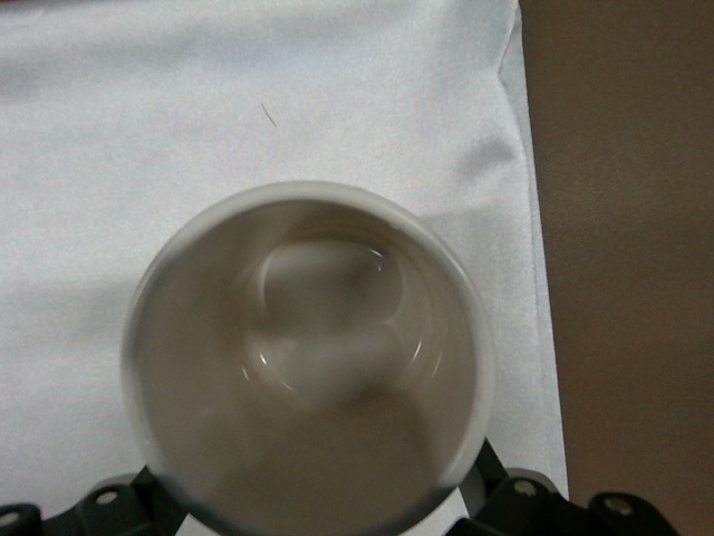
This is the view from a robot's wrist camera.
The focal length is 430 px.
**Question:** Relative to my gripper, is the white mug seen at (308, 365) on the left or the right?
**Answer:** In the photo, the white mug seen at (308, 365) is found to the left of the gripper.

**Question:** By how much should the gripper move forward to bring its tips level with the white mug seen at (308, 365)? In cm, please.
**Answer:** In the gripper's forward direction, the gap from the tips to the white mug seen at (308, 365) measures 1.9 centimetres.

